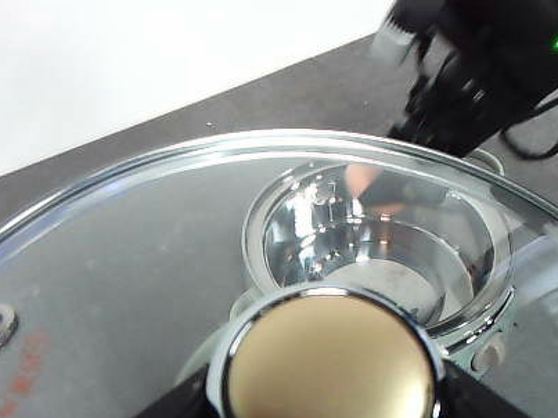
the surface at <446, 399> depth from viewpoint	109 mm.
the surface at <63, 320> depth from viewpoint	191 mm.
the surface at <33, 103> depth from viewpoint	810 mm.
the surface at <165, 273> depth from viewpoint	203 mm.
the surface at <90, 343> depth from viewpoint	191 mm.
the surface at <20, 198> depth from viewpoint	819 mm.
